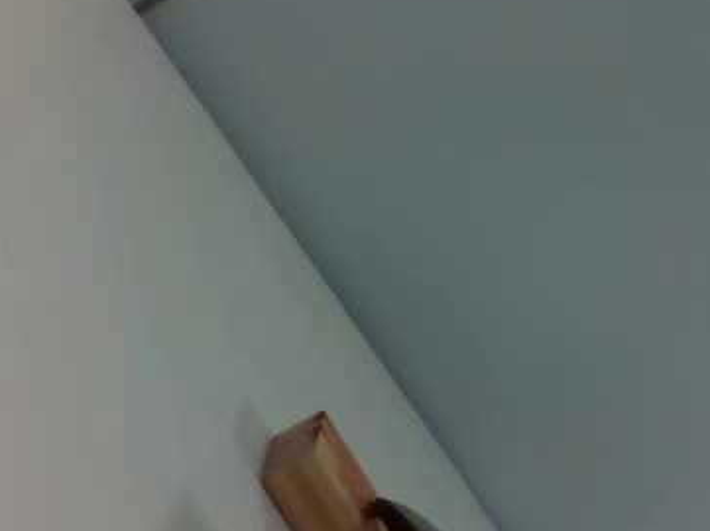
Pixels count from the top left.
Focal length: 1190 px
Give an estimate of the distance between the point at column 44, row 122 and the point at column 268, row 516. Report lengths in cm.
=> 9.9
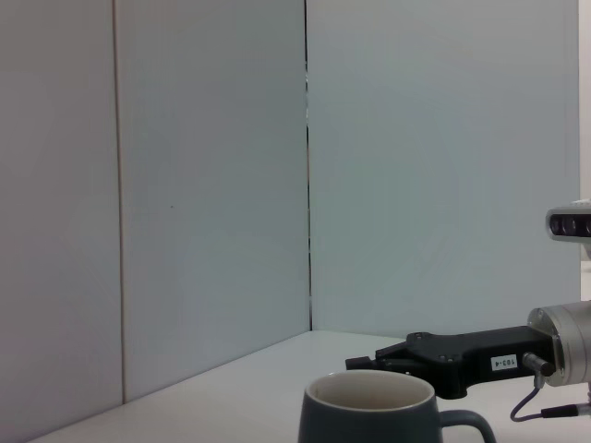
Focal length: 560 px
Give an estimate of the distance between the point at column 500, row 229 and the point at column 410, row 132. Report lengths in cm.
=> 19.4
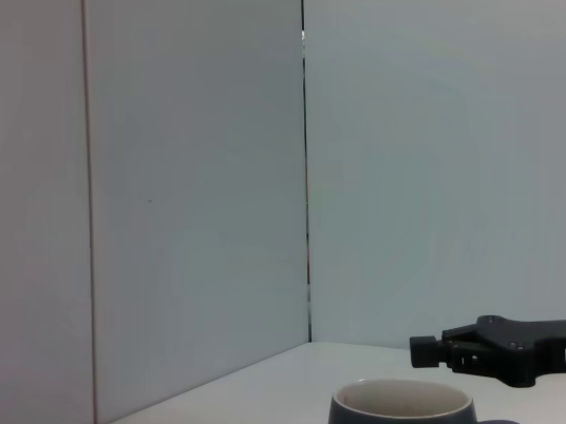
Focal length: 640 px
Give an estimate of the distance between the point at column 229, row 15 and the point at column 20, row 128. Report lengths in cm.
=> 33.3
